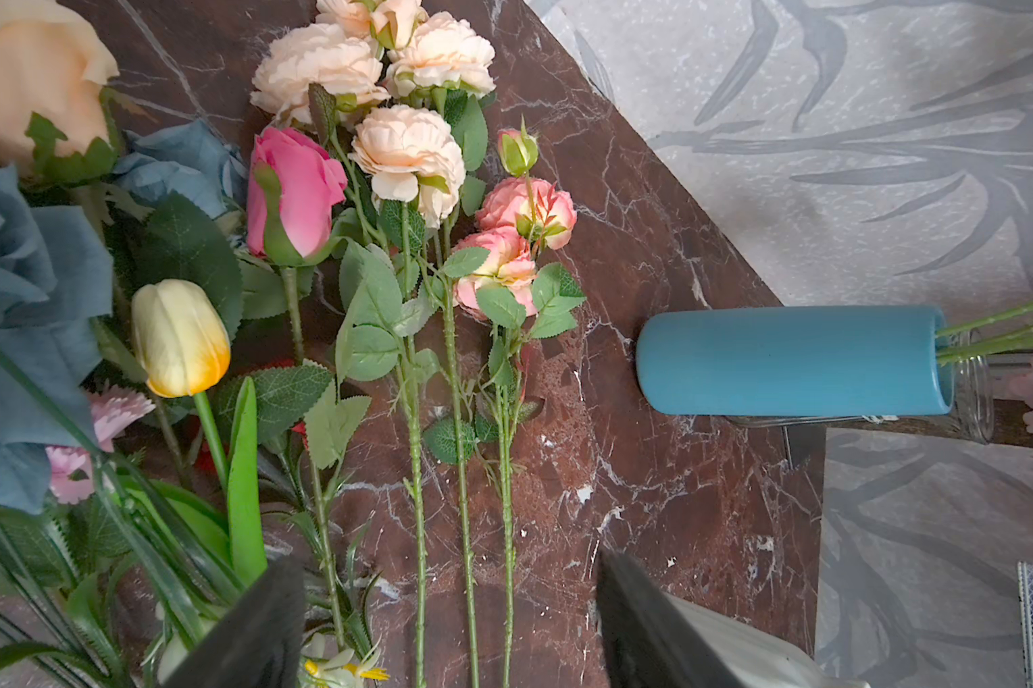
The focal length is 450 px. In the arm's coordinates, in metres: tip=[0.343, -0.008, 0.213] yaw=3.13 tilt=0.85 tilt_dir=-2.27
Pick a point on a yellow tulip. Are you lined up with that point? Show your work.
Yellow tulip: at (182, 342)
Where the gripper would land, going straight down: (246, 465)
Offset right in the picture ≈ -0.043 m
Offset up in the picture ≈ 0.056 m
Picture right, in the arm's axes = (cos(yaw), sin(yaw)) = (cos(3.13), sin(3.13)) = (-1.000, 0.012)
Picture up, in the arm's axes = (-sin(yaw), cos(yaw)) = (-0.012, -1.000)
Move = offset right × picture right + offset up × picture up = -0.043 × (-1.000, 0.012) + 0.056 × (-0.012, -1.000) = (0.042, -0.057) m
Target = tip + move = (0.343, -0.008) + (0.042, -0.057) = (0.385, -0.065) m
Length of the move = √(0.042² + (-0.057)²) = 0.071 m
Lined up (within 0.02 m)? 0.071 ≥ 0.02, so no
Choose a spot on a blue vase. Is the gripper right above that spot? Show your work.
Blue vase: at (759, 362)
Where the gripper would land, going straight down: (246, 465)
Offset right in the picture ≈ 0.365 m
Offset up in the picture ≈ 0.059 m
Picture right, in the arm's axes = (cos(yaw), sin(yaw)) = (cos(3.13), sin(3.13)) = (-1.000, 0.012)
Picture up, in the arm's axes = (-sin(yaw), cos(yaw)) = (-0.012, -1.000)
Move = offset right × picture right + offset up × picture up = 0.365 × (-1.000, 0.012) + 0.059 × (-0.012, -1.000) = (-0.366, -0.055) m
Target = tip + move = (0.343, -0.008) + (-0.366, -0.055) = (-0.023, -0.063) m
Length of the move = √((-0.366)² + (-0.055)²) = 0.370 m
Lined up (within 0.02 m)? 0.370 ≥ 0.02, so no
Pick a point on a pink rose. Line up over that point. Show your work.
Pink rose: at (313, 176)
Where the gripper would land, going straight down: (246, 465)
Offset right in the picture ≈ 0.003 m
Offset up in the picture ≈ 0.128 m
Picture right, in the arm's axes = (cos(yaw), sin(yaw)) = (cos(3.13), sin(3.13)) = (-1.000, 0.012)
Picture up, in the arm's axes = (-sin(yaw), cos(yaw)) = (-0.012, -1.000)
Move = offset right × picture right + offset up × picture up = 0.003 × (-1.000, 0.012) + 0.128 × (-0.012, -1.000) = (-0.005, -0.128) m
Target = tip + move = (0.343, -0.008) + (-0.005, -0.128) = (0.338, -0.136) m
Length of the move = √((-0.005)² + (-0.128)²) = 0.128 m
Lined up before moving (within 0.02 m)? 0.128 ≥ 0.02, so no
